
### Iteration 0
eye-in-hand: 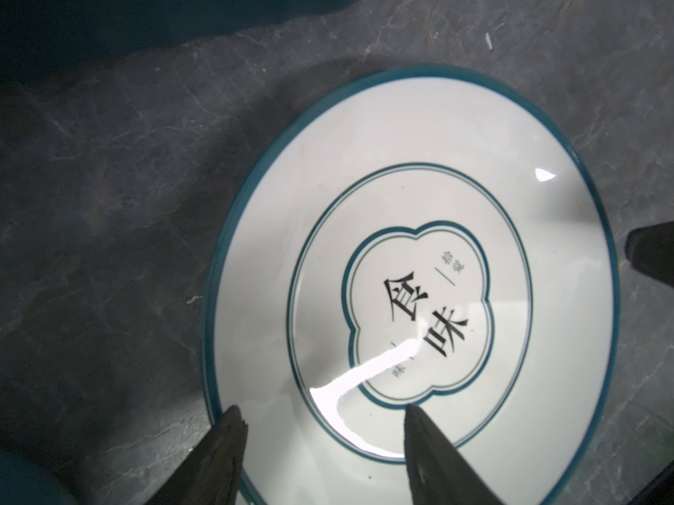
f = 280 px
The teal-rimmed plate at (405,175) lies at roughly 12.7 cm from the camera.

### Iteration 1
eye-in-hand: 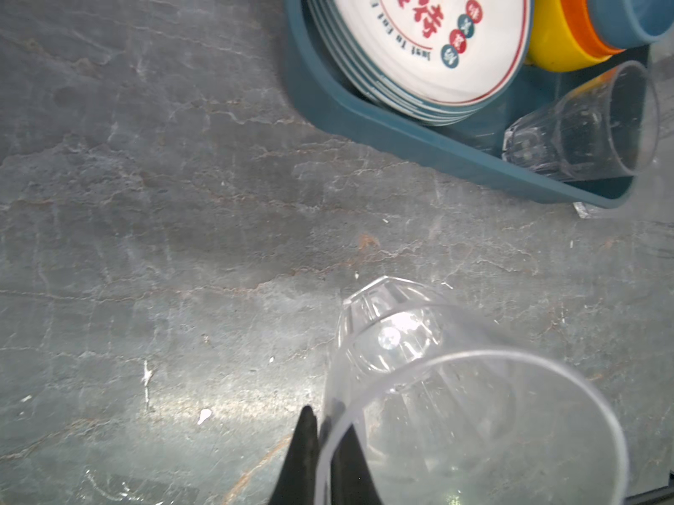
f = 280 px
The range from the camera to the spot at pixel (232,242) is 19.9 cm.
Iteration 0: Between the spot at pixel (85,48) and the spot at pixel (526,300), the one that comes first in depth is the spot at pixel (85,48).
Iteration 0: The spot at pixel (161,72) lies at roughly 11.7 cm from the camera.
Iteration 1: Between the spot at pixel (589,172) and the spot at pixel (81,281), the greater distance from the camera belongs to the spot at pixel (589,172).
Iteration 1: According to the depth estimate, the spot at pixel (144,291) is 17.7 cm from the camera.
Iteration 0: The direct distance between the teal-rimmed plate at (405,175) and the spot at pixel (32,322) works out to 16.1 cm.
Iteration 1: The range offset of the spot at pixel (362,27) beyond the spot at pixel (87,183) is 3.4 cm.
